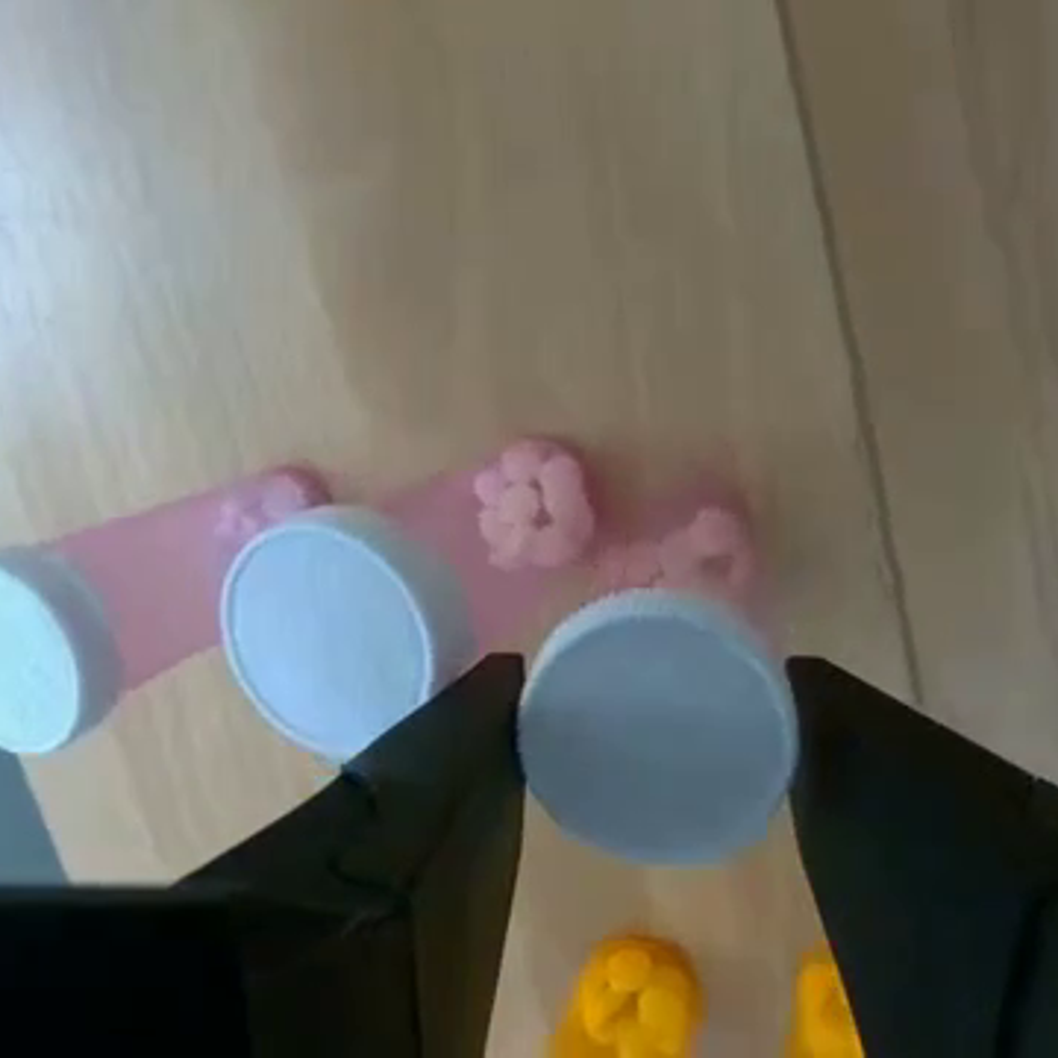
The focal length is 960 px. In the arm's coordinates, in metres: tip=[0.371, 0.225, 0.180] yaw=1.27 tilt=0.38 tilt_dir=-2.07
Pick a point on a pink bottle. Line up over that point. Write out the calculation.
Pink bottle: pixel (656, 715)
Where the gripper would land: (673, 702)
Offset right in the picture ≈ 0.005 m
Offset up in the picture ≈ 0.009 m
Picture right, in the arm's axes = (cos(yaw), sin(yaw)) = (cos(1.27), sin(1.27)) = (0.296, 0.955)
Picture up, in the arm's axes = (-sin(yaw), cos(yaw)) = (-0.955, 0.296)
Move = offset right × picture right + offset up × picture up = 0.005 × (0.296, 0.955) + 0.009 × (-0.955, 0.296) = (-0.007, 0.007) m
New position = tip + move = (0.371, 0.225) + (-0.007, 0.007) = (0.364, 0.232) m
Distance to move = √((-0.007)² + 0.007²) = 0.010 m
Lined up before moving (within 0.02 m)? 0.010 < 0.02, so yes
